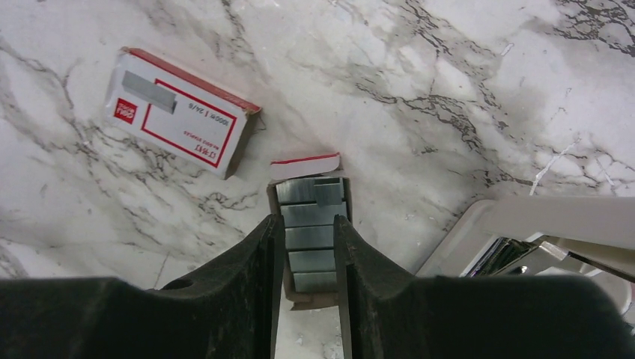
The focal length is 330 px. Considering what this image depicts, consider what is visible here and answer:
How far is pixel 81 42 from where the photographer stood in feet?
0.540

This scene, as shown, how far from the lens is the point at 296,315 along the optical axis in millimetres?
196

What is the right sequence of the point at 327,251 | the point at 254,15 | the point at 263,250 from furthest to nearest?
the point at 327,251 → the point at 254,15 → the point at 263,250

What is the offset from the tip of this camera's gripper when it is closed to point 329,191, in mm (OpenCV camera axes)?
(10, -14, 14)

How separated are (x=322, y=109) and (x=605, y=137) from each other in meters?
0.136

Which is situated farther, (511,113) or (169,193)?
(169,193)

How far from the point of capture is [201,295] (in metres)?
0.056

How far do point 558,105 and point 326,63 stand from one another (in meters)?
0.111

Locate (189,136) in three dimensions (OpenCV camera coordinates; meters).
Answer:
(-0.063, -0.021, 0.155)

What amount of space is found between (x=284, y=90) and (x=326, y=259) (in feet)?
0.299

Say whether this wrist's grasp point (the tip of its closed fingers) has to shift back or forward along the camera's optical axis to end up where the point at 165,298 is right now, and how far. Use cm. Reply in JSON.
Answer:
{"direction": "back", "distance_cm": 10.6}

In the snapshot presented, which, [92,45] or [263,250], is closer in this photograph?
[263,250]

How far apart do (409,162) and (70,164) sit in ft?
0.621

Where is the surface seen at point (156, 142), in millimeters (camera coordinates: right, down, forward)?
(-80, -19, 159)

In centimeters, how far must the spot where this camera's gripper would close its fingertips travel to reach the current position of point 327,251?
3.4

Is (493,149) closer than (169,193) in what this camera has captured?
Yes

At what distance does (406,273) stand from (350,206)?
91 mm

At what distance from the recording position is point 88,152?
7.11 inches

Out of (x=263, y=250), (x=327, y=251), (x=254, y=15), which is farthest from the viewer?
(x=327, y=251)

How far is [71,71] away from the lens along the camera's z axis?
16.9cm

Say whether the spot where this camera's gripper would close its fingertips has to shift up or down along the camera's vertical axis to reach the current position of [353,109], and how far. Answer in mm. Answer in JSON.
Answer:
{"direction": "up", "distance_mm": 54}

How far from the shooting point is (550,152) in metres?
0.157

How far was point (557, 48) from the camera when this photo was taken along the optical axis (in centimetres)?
14.5

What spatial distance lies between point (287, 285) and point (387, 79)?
0.121 metres

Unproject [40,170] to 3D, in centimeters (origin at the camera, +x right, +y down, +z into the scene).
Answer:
(-16.2, -0.6, 18.6)

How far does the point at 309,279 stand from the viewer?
0.181m

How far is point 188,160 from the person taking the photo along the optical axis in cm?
15.9
